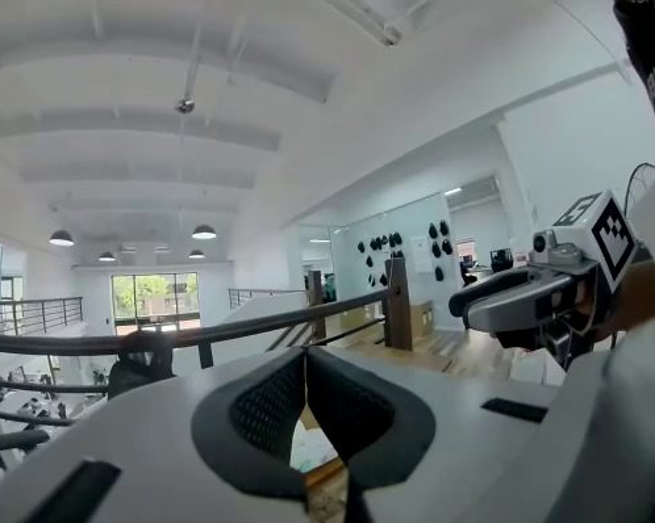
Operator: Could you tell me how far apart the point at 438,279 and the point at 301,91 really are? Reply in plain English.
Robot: Going straight from the point at 438,279 to the point at 301,91 covers 3.51 meters.
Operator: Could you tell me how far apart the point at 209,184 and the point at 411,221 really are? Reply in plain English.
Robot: Going straight from the point at 209,184 to the point at 411,221 covers 4.17 meters.
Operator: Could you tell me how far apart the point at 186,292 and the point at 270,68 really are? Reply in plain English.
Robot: Going straight from the point at 186,292 to the point at 270,68 covers 6.29 meters.
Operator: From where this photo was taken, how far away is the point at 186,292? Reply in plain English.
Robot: The point at 186,292 appears at a camera distance of 5.37 meters.
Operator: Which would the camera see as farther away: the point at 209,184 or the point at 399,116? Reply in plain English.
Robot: As for the point at 209,184 and the point at 399,116, the farther away is the point at 209,184.
